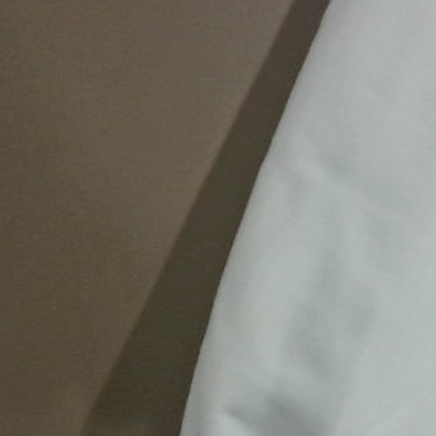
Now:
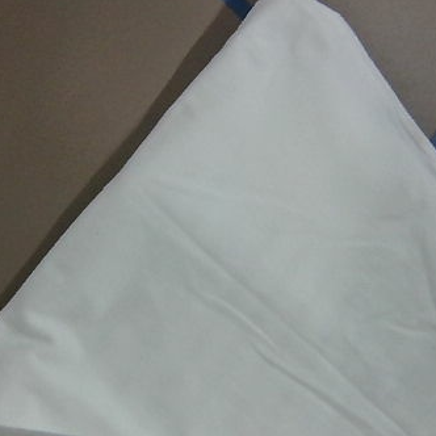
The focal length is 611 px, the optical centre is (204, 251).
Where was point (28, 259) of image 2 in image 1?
[251, 142]
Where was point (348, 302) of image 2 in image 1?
out of view
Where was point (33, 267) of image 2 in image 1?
[262, 155]
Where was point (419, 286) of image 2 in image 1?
out of view
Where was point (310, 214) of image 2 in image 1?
out of view
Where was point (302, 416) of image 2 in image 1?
out of view
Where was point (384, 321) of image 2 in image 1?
out of view
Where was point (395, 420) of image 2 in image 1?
out of view
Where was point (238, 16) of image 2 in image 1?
out of view
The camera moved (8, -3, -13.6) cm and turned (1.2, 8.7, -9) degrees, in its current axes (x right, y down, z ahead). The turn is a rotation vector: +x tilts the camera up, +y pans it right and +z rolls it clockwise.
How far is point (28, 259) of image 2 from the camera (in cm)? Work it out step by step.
Same point in image 1: (251, 142)
Lens distortion: small
Without the rotation = (251, 142) rotated by (-1.2, -8.7, 9) degrees = (174, 157)
Disparity in x = 174 - 28 = 146 px
Pixels from centre = 174 - 204 = -30 px
Depth = (focal length · move right - pixels from centre · move ahead) / disparity = (611 · 8 - (-30) · (-13.6)) / 146 = (4888 - 408) / 146 = 4480 / 146 = 30.7 cm
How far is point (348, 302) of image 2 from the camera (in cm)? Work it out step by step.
Same point in image 1: out of view, so can't triangulate
Depth by eye ≈ 37.8 cm
